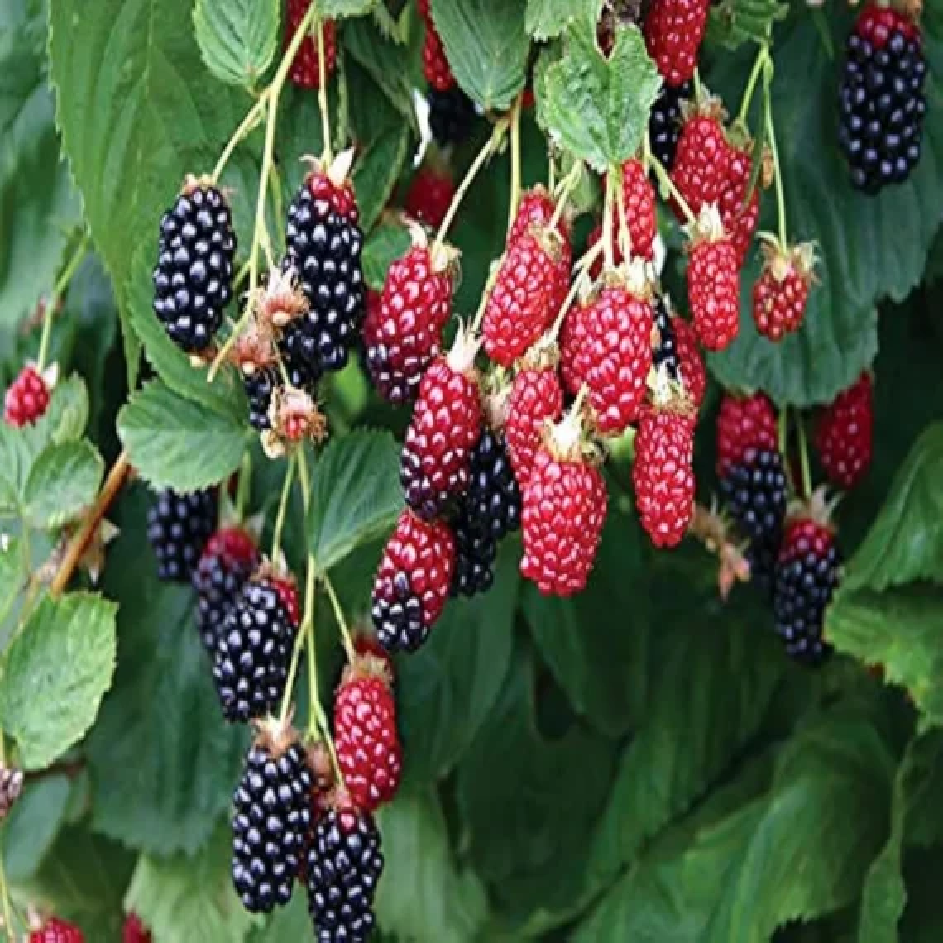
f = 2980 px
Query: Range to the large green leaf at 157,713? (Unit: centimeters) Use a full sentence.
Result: Measured from the camera, the large green leaf at 157,713 is 56.4 centimeters away.
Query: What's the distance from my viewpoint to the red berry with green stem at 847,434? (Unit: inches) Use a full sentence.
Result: The distance from the camera to the red berry with green stem at 847,434 is 21.2 inches.
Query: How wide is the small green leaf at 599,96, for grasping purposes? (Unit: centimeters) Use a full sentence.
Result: A gripper closing on the small green leaf at 599,96 needs an opening of about 1.8 centimeters.
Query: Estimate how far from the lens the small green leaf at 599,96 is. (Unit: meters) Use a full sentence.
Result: The range from the camera to the small green leaf at 599,96 is 0.389 meters.
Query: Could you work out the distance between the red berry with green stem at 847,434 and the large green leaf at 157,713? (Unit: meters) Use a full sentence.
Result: The red berry with green stem at 847,434 and the large green leaf at 157,713 are 0.140 meters apart.
